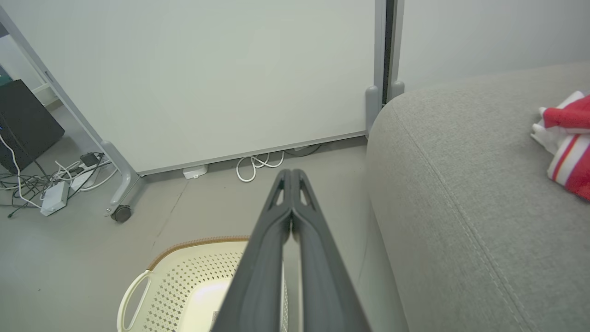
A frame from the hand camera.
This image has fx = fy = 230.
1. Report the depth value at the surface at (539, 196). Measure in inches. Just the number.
8
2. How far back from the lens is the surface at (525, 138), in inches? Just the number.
10
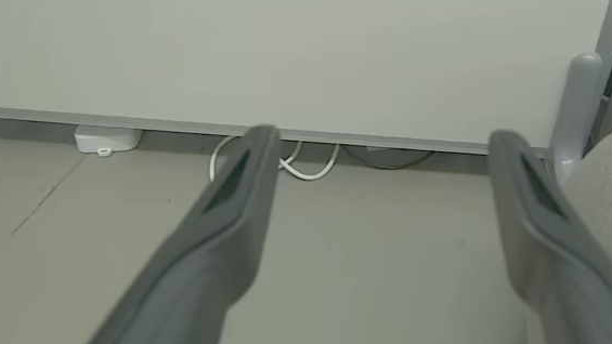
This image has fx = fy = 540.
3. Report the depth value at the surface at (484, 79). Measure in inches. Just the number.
27
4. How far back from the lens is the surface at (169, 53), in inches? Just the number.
30
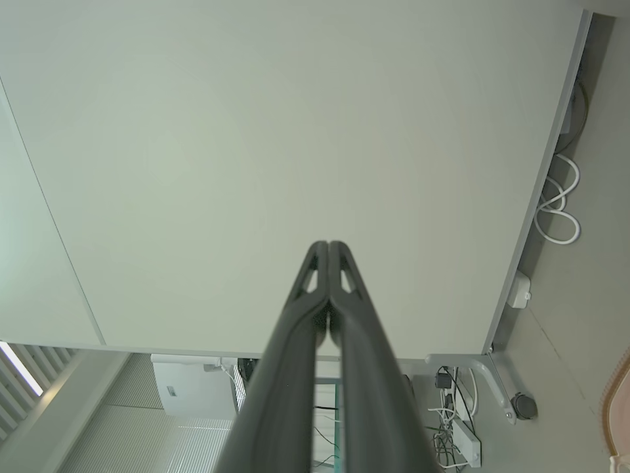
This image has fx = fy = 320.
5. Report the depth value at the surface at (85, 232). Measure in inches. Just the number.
33
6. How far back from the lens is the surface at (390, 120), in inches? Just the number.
25
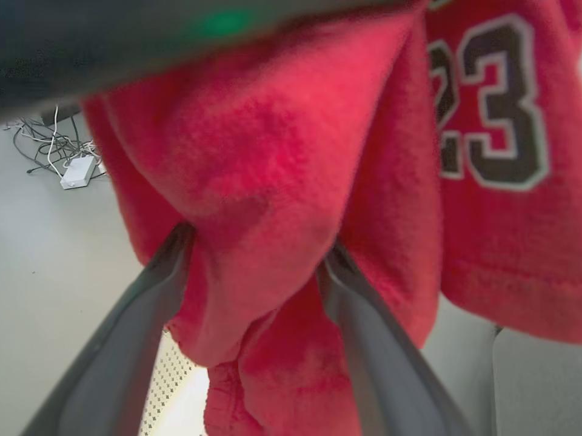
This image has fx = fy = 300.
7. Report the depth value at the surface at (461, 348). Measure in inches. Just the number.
25
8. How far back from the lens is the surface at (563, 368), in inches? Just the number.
13
